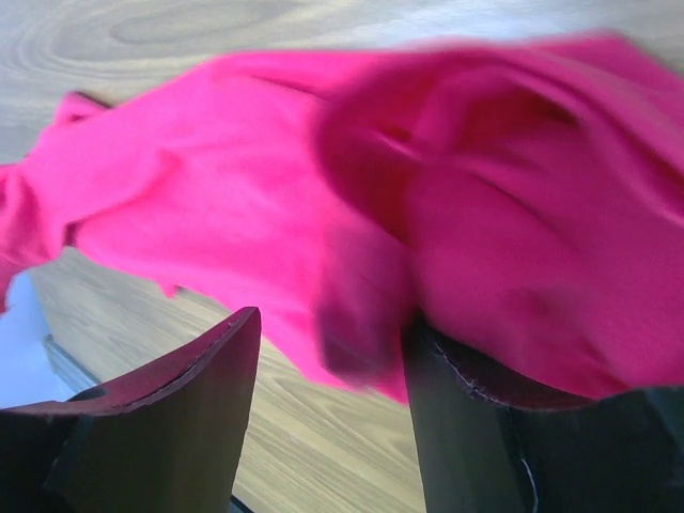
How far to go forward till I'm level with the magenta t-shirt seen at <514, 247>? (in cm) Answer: The magenta t-shirt seen at <514, 247>: 0.6cm.
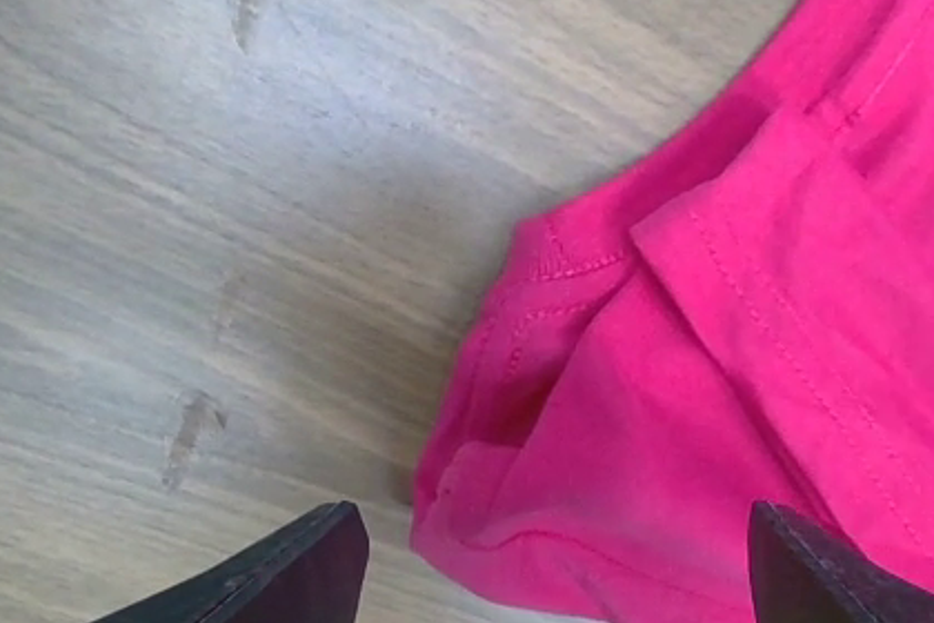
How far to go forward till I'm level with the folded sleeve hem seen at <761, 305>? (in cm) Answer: The folded sleeve hem seen at <761, 305>: 7.4cm.
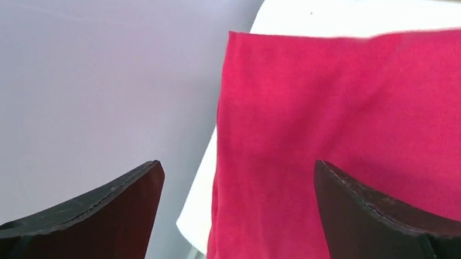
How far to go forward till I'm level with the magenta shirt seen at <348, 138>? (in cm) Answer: The magenta shirt seen at <348, 138>: 2.4cm.
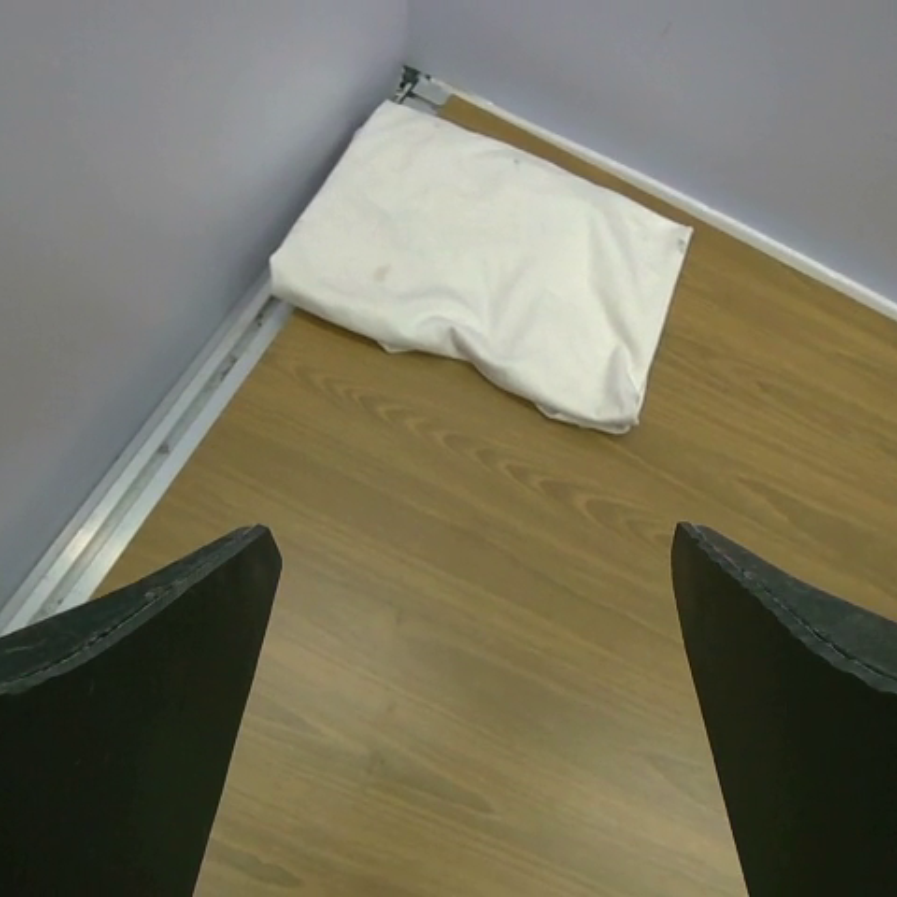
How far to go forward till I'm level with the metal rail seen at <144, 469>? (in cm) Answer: The metal rail seen at <144, 469>: 22.1cm.
